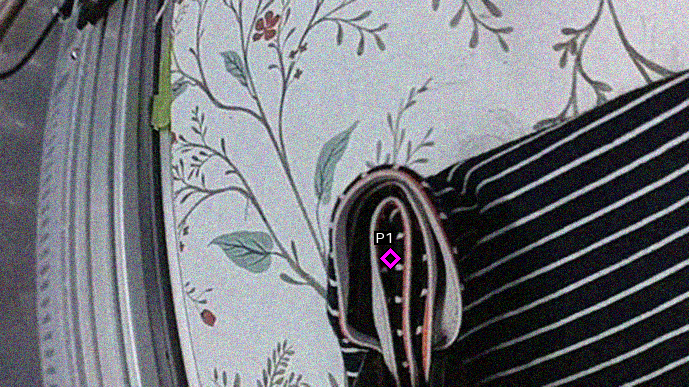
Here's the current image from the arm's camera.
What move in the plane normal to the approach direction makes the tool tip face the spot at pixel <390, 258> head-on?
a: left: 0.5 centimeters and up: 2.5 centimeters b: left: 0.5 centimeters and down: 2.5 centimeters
a
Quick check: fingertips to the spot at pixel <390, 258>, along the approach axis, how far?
0.9 centimeters
